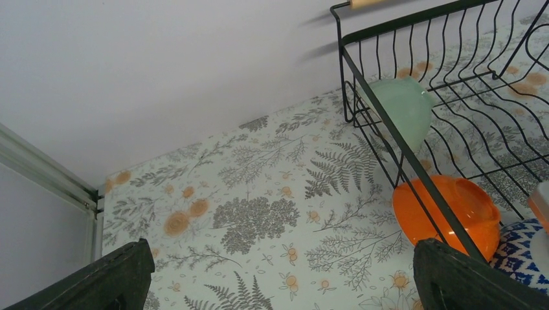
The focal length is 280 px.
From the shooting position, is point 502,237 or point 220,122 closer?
point 502,237

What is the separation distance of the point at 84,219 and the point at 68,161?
0.376 ft

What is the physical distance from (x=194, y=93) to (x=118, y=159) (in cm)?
19.2

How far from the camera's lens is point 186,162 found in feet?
1.657

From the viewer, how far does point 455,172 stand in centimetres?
40.3

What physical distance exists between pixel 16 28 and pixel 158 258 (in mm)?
328

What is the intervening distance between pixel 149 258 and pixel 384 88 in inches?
13.87

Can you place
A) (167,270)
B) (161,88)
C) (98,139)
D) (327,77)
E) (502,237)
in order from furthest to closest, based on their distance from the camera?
1. (327,77)
2. (98,139)
3. (161,88)
4. (167,270)
5. (502,237)

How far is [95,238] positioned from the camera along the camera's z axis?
47.6 cm

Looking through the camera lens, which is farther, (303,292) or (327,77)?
(327,77)

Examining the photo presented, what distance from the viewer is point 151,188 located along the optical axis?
0.484 meters

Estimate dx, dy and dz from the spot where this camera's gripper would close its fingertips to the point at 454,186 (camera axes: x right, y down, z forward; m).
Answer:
(0.186, -0.001, 0.196)

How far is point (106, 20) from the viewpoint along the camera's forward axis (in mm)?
330

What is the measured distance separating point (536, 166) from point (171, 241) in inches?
20.97

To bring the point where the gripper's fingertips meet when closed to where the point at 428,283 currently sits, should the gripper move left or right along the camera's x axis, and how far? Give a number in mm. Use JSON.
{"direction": "right", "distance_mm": 45}

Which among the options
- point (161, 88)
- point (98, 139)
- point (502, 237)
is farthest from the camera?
point (98, 139)

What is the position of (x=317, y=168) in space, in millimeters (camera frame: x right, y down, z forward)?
(67, 23, 448)

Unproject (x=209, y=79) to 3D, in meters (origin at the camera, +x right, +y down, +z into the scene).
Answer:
(-0.103, -0.117, 0.438)

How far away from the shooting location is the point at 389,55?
0.522 meters

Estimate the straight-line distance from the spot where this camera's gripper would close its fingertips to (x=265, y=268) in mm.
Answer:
300

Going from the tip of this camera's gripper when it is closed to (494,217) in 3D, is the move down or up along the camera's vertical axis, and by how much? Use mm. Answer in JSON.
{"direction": "down", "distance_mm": 30}

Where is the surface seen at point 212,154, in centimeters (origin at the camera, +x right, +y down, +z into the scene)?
(-11.3, 0.0, 50.6)

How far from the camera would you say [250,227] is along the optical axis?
0.410 m

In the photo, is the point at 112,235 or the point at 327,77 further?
the point at 327,77

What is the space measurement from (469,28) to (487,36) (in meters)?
0.053

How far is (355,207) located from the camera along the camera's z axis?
39.9cm

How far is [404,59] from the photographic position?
21.30 inches
